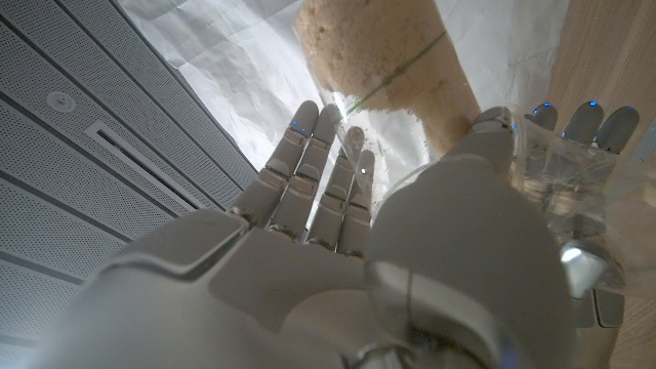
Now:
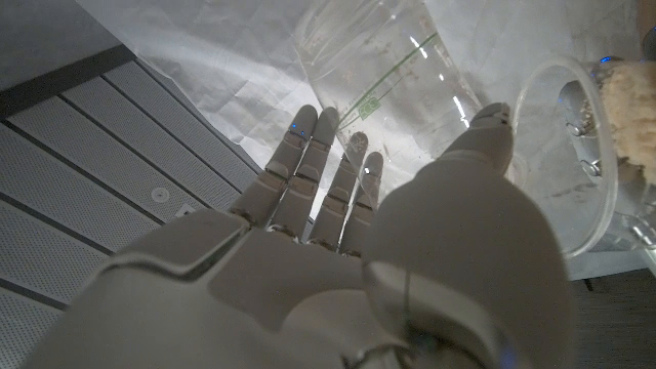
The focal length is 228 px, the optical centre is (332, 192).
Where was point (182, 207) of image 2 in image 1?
[95, 124]
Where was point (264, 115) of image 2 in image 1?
[215, 44]
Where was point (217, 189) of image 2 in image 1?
[145, 111]
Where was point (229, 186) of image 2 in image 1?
[160, 111]
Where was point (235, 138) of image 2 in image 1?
[173, 61]
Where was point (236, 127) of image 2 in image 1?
[175, 48]
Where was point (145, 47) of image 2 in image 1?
out of view
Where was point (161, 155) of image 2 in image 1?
[62, 49]
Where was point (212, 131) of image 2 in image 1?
[142, 37]
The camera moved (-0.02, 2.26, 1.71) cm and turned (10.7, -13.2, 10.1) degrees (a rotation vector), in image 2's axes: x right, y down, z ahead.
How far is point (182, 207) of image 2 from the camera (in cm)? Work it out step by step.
Match in image 1: (95, 124)
Lens distortion: small
Without the rotation = (95, 124) rotated by (-10.7, 13.2, -10.1) degrees = (184, 206)
Shift in x = 184 − 182 = 2 px, too small to triangulate
Depth ≈ 118.2 cm
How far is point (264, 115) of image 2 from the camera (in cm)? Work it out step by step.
Match in image 1: (215, 44)
Lens distortion: small, but non-square pixels can throw off triangulation
Depth ≈ 64.2 cm
